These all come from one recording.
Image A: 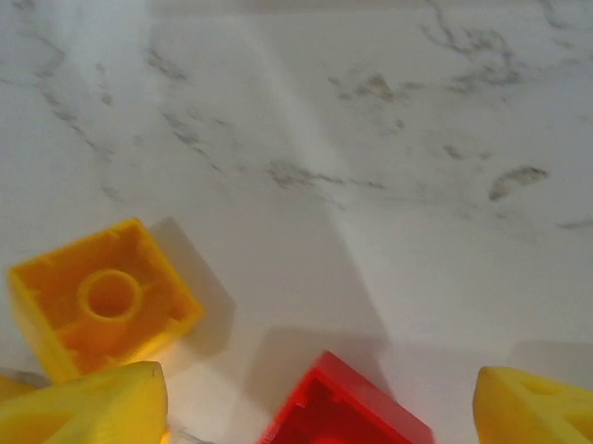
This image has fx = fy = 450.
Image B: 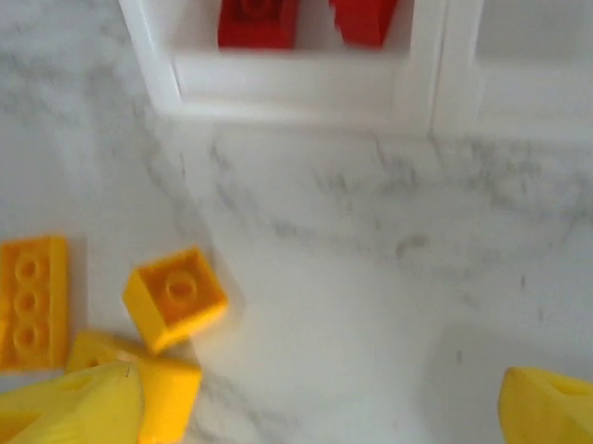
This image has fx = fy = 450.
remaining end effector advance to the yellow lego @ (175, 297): 9 centimetres.
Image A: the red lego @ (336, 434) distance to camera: 9 centimetres.
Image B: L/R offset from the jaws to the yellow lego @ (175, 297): Left by 6 centimetres.
